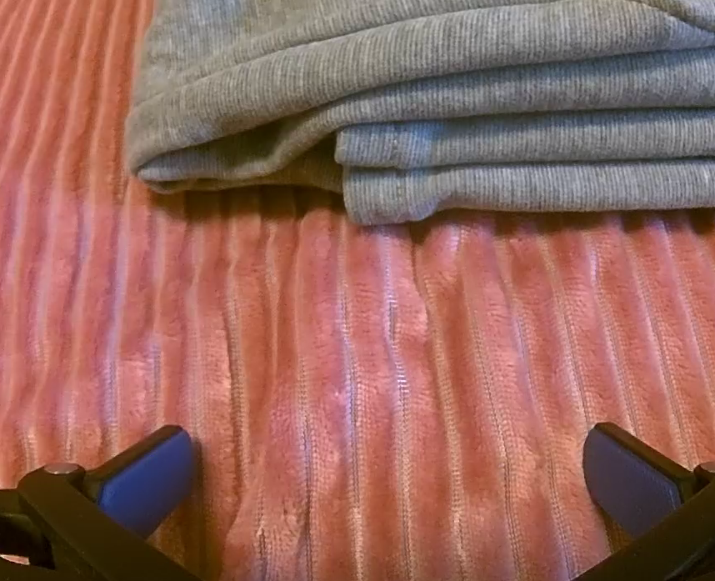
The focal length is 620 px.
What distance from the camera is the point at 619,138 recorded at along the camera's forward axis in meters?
0.145

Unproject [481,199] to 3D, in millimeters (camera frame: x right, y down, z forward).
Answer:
(31, -23, 156)

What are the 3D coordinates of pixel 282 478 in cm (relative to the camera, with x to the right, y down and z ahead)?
(-1.7, 4.2, 13.4)

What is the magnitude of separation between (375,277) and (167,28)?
0.096 m

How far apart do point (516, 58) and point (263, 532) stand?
12.0 cm

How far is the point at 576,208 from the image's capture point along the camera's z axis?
15.4 cm

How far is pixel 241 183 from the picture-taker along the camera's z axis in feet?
0.560

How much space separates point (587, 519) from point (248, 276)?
10.2cm

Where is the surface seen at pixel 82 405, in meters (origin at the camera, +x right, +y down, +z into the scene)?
(-0.070, 0.029, 0.145)

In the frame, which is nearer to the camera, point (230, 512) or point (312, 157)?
point (230, 512)

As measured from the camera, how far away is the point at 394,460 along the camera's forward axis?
13.4 cm

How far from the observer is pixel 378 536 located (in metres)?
0.126

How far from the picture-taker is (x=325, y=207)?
170 mm

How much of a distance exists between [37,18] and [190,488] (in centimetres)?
22.6

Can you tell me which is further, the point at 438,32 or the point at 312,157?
the point at 312,157

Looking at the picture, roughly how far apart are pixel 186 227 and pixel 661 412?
0.439 ft

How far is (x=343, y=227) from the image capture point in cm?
16.6

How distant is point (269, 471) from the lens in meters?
0.135

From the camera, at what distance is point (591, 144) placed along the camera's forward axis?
0.146 m

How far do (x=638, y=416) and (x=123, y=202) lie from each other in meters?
0.153

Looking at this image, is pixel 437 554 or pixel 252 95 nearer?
pixel 437 554
